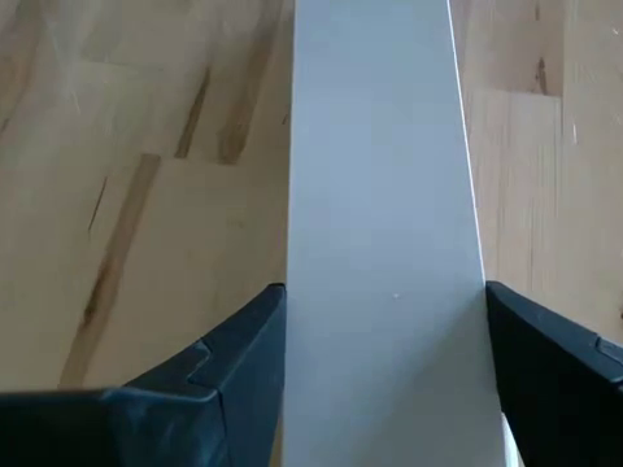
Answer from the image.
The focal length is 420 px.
What's the distance from my viewpoint to the point at (460, 273) (inches)? Digits only.
Answer:
3.7
Give the depth of the point at (549, 443) relative to the camera. Answer in inches. Digits only.
Answer:
2.8
closer to camera: the point at (534, 27) or the point at (244, 354)?
Answer:
point at (244, 354)
what depth is the point at (335, 420) at
Answer in inches. Digits only.
Answer:
3.3
Given 4 inches, is the point at (275, 61) nearer the camera than that?
Answer:
Nope
In this picture, how far from the camera is the point at (125, 200) (inches)? Digits only.
Answer:
6.5
